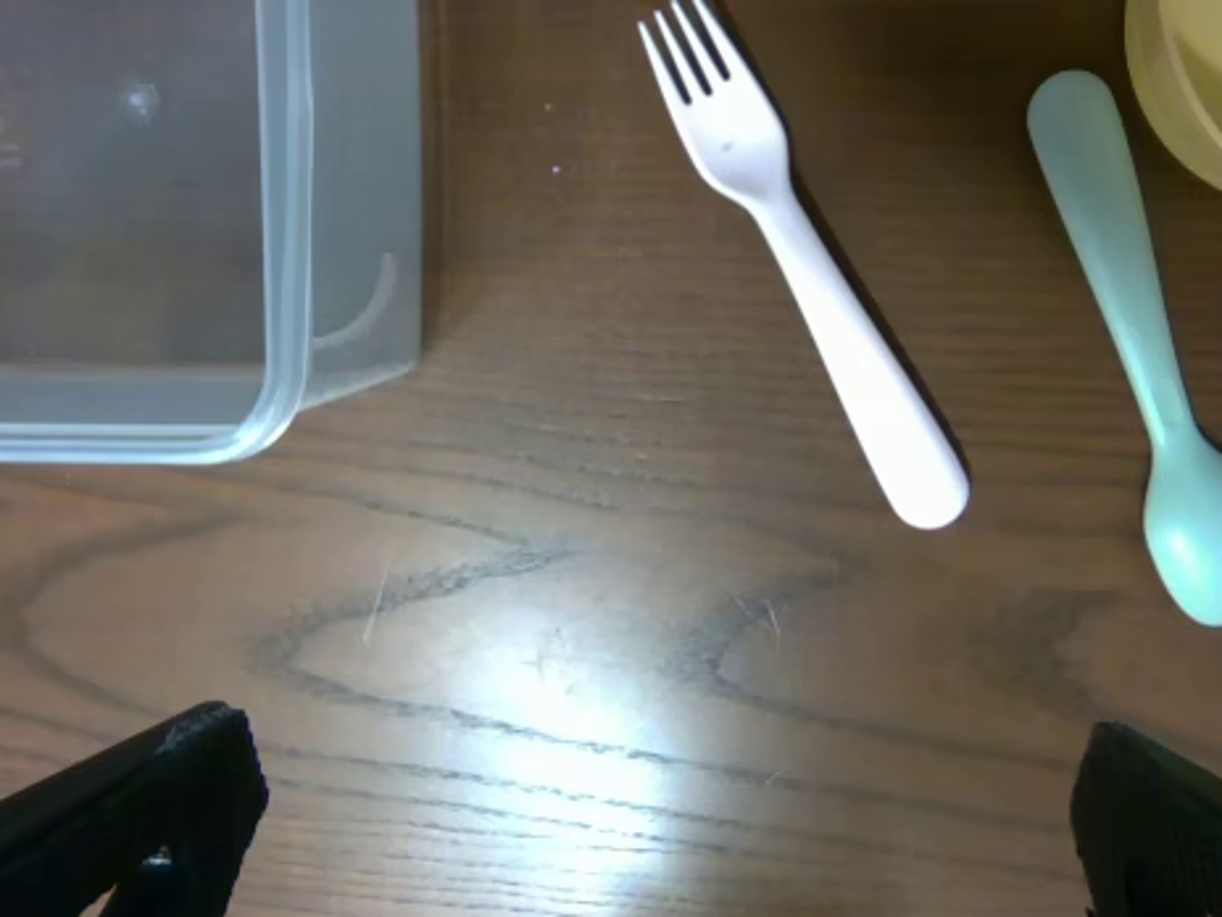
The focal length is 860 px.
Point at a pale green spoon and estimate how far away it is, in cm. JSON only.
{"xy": [1207, 523], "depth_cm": 23.4}
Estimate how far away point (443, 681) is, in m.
0.27
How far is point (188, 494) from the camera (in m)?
0.27
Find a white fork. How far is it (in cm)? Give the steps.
Location: (722, 109)
Opposite edges: (701, 74), (939, 526)
Apparent span = sqrt((939 - 701)^2 + (526 - 74)^2) = 511 px
Real span: about 14.3 cm
Depth = focal length * real span / apparent span = 860 * 14.3 / 511 = 24.1 cm
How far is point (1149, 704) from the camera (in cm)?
25.3
